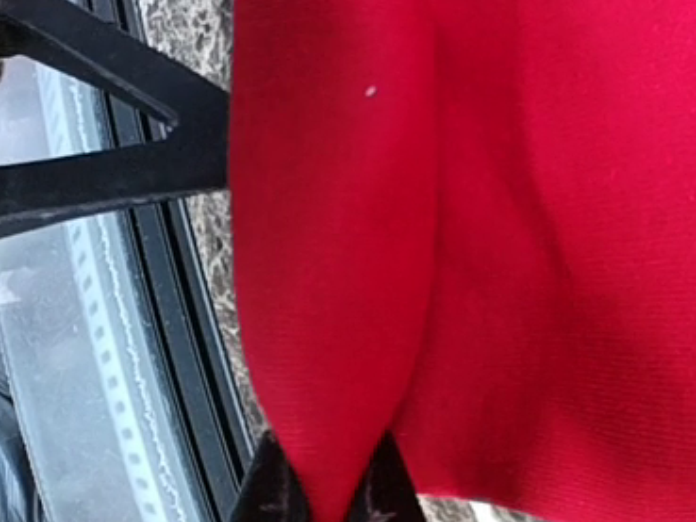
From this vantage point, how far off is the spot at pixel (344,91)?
roughly 2.9 in
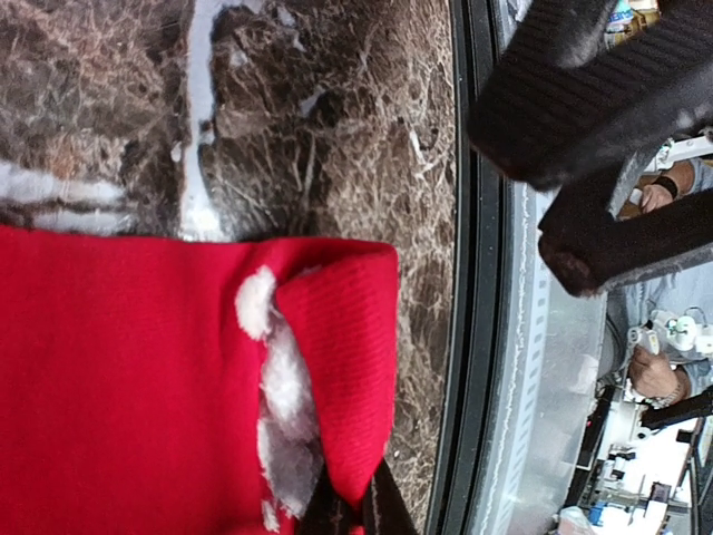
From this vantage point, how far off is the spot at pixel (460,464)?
roughly 6.1 in
